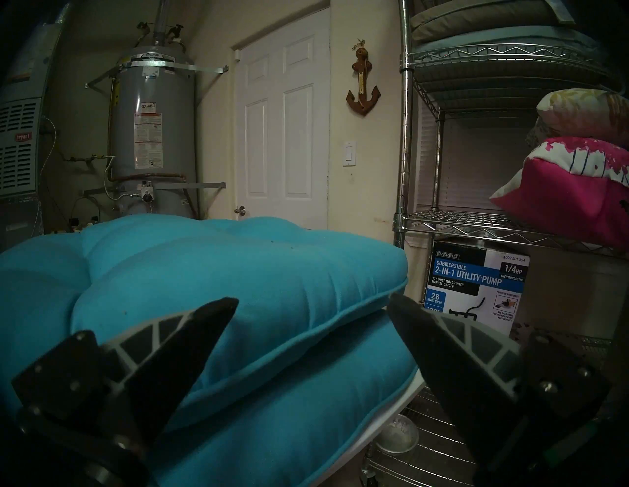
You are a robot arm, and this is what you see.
Pick the nearer of the surface at (x=264, y=341) and the surface at (x=337, y=131). -> the surface at (x=264, y=341)
How much farther into the scene does the surface at (x=316, y=197) lie than the surface at (x=114, y=311)? In m, please. No need to be exact. -> about 1.19 metres
What depth would a depth sensor at the camera report for the surface at (x=357, y=56)? In m, please. No need to be exact. -> about 0.99 metres
Checking: how far is the surface at (x=324, y=209) from my camera right now? In m, please. No need to be exact. -> about 1.27 metres
